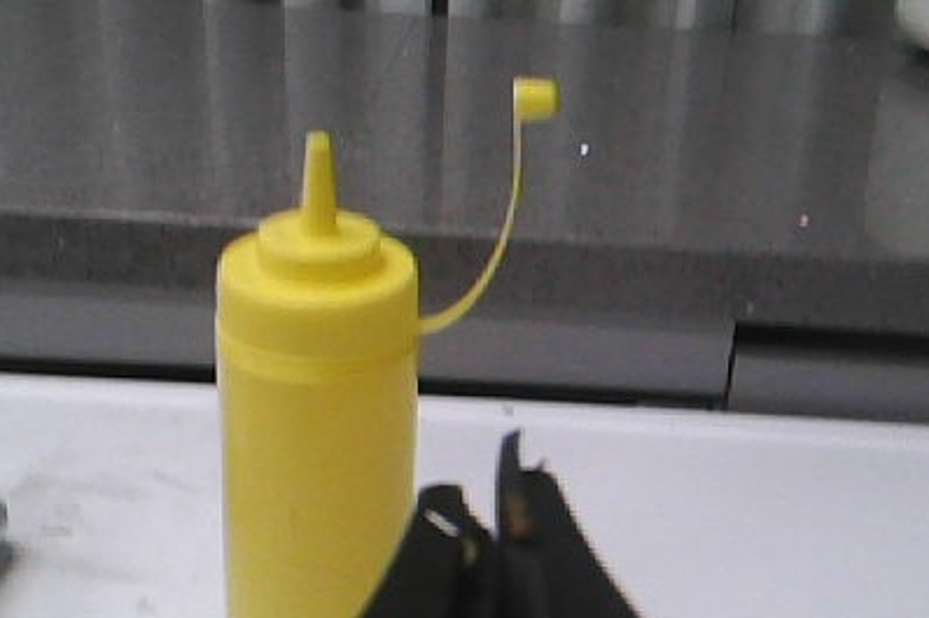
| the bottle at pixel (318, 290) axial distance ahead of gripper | 21 cm |
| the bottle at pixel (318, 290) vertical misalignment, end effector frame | 6 cm down |
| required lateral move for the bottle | left |
